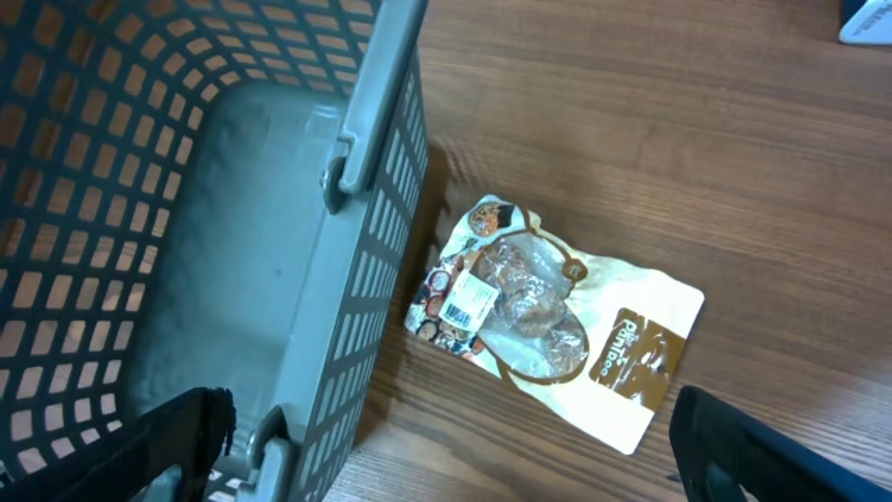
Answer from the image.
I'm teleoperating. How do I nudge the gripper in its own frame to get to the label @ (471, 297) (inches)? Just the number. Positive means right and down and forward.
0.9, 5.7, 10.9
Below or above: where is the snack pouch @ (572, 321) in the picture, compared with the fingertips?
above
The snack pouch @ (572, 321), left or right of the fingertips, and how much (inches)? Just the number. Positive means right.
4.3
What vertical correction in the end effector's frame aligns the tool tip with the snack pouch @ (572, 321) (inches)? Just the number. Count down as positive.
6.1
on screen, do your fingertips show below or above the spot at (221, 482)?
above
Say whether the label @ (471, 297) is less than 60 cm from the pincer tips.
yes
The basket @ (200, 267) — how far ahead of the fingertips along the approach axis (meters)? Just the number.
0.323
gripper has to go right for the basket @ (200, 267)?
no
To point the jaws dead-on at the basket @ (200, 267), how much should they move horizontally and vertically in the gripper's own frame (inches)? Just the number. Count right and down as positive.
-9.7, 5.4
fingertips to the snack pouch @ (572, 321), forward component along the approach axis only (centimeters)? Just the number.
25.7
